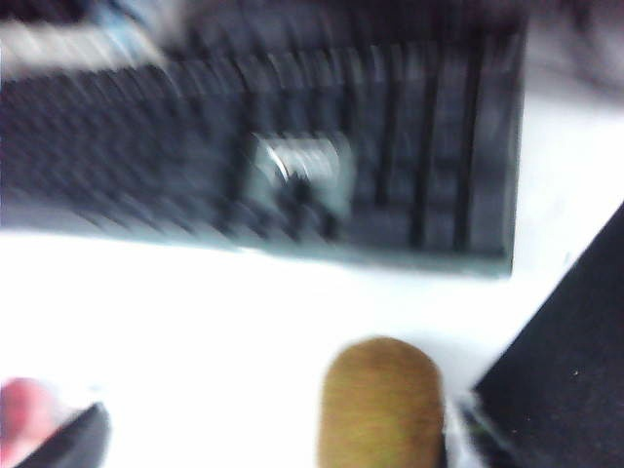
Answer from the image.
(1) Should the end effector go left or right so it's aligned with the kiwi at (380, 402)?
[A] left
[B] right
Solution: [B]
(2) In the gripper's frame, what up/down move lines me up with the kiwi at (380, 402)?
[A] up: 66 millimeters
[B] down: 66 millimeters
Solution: [B]
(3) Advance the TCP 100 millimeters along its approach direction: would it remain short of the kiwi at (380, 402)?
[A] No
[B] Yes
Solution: [A]
